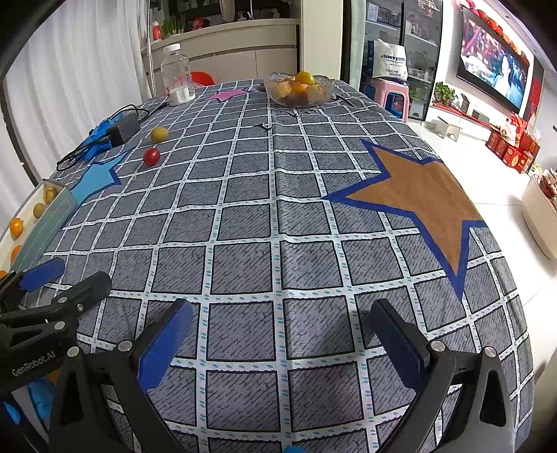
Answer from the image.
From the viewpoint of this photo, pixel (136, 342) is six centimetres away.
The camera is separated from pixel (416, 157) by twenty centimetres.
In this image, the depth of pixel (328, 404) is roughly eight centimetres.
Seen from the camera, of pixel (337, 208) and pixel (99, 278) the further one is pixel (337, 208).
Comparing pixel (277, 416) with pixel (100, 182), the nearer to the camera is pixel (277, 416).
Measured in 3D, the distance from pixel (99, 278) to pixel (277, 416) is fourteen centimetres.
